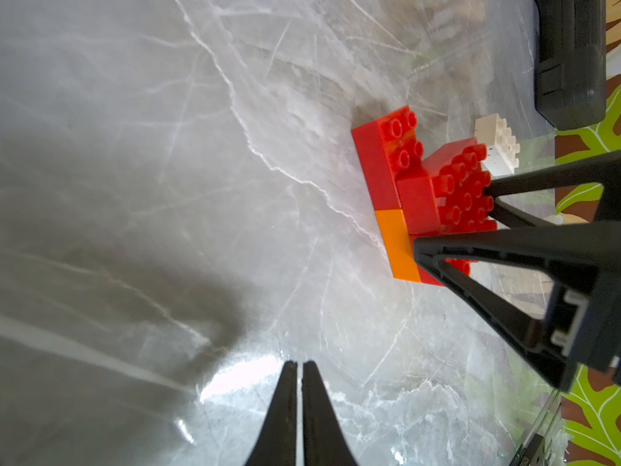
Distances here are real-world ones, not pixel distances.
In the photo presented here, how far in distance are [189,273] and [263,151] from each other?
57mm

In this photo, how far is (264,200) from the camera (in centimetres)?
11.7

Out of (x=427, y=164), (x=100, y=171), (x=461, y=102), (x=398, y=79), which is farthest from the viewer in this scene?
(x=461, y=102)

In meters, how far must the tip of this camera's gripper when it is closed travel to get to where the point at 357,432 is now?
0.093

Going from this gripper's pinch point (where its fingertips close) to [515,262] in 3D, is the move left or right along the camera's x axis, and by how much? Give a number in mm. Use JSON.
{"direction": "right", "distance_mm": 86}

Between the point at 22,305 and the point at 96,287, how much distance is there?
1.6 centimetres

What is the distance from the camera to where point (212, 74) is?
0.101 m

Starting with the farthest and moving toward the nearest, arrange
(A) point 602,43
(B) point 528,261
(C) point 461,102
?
1. (A) point 602,43
2. (C) point 461,102
3. (B) point 528,261

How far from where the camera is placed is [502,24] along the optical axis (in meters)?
0.331

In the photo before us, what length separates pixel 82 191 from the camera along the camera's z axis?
0.076m

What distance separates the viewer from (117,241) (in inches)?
3.22

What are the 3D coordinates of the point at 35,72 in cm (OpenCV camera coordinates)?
(-7.7, -4.2, 6.9)

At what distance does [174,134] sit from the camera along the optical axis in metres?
0.092

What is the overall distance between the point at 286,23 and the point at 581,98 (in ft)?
1.611

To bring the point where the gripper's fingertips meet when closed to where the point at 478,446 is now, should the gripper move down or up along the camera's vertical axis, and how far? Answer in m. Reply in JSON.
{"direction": "down", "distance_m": 0.158}

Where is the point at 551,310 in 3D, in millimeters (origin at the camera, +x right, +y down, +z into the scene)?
(94, 28, 107)

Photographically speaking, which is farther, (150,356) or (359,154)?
(359,154)

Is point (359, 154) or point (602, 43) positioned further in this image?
point (602, 43)

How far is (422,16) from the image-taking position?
20.6 centimetres

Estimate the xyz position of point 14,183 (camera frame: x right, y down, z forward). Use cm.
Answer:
(-8.0, -1.3, 6.7)

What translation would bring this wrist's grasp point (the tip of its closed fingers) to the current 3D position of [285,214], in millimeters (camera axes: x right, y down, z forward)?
(-8, -58, 28)

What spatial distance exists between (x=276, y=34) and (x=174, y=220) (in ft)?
0.304

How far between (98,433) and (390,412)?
0.166 metres

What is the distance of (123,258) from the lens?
8.3 cm

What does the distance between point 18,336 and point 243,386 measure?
7.5 cm

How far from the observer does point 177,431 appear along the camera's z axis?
0.094m

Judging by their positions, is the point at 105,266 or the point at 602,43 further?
the point at 602,43
